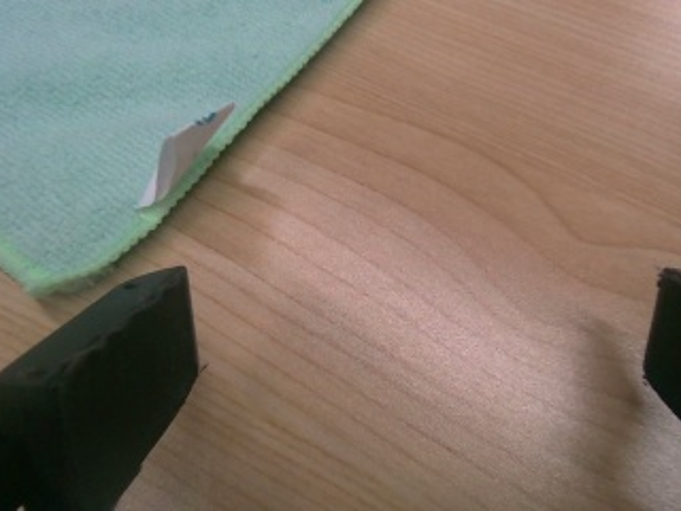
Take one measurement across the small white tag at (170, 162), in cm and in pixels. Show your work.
Actual size ≈ 3.1 cm
Endpoints: (139, 204), (207, 115)
Size in the image = √((207 − 139)² + (204 − 115)²) = 112 px
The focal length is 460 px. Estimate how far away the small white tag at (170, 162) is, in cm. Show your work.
Depth = focal length × actual size / size in the image = 460 × 3.1 / 112 = 12.7 cm
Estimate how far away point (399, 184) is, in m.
0.12
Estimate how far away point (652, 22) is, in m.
0.14
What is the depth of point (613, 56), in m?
0.14
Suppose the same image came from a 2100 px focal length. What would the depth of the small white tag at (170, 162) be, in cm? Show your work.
Depth = focal length × actual size / size in the image = 2100 × 3.1 / 112 = 58.1 cm
